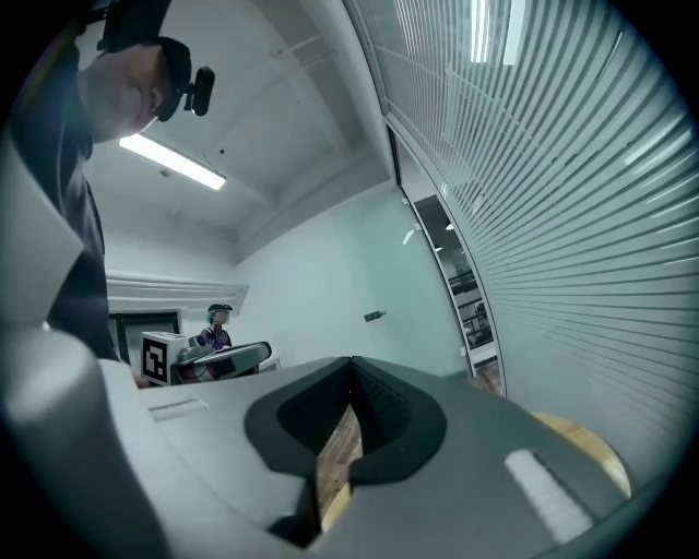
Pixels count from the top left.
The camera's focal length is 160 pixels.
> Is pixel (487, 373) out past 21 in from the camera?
Yes
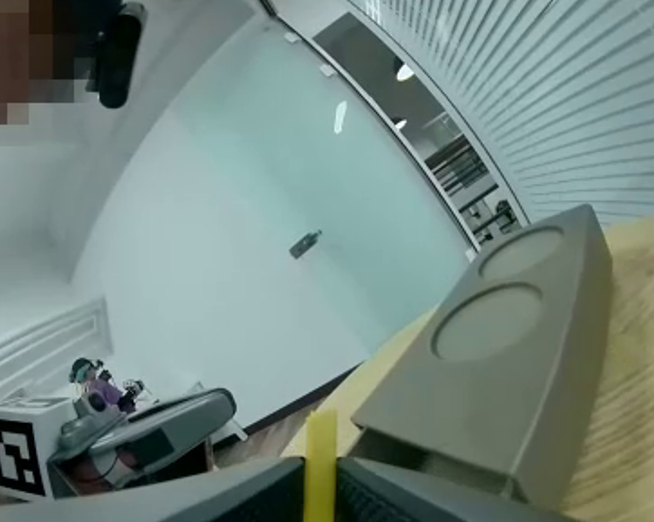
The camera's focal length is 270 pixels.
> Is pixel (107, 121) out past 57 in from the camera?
Yes
